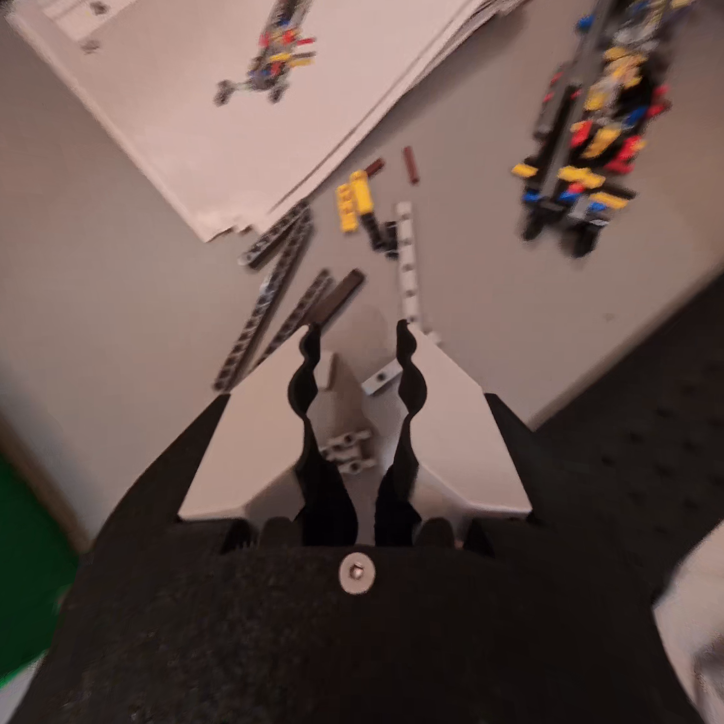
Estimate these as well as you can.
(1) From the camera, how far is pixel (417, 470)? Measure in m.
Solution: 0.071 m
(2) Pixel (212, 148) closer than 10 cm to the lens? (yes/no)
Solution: no
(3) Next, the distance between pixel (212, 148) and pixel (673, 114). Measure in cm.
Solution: 31.3 cm
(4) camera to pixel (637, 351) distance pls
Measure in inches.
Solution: 7.4 in
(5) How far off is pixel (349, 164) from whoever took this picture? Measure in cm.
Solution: 19.7 cm
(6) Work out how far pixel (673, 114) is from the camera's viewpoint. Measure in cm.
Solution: 21.1 cm
